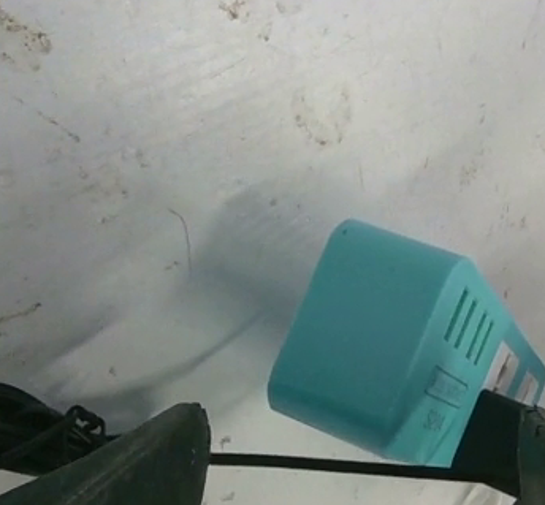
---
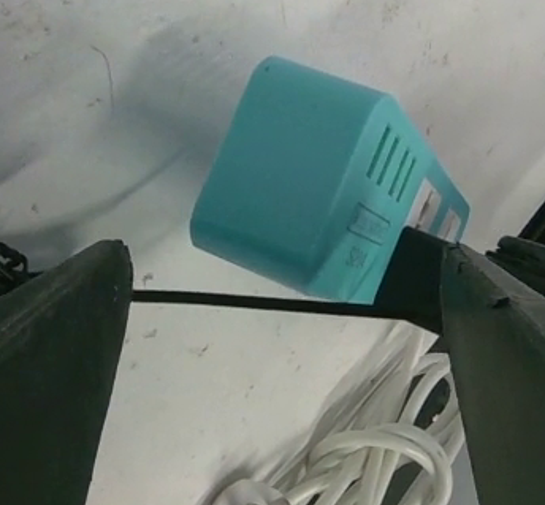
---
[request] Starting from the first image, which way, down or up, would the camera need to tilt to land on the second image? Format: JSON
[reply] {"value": "down"}
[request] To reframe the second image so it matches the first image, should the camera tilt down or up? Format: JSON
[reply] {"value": "up"}
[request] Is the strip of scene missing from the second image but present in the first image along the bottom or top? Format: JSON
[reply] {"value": "top"}
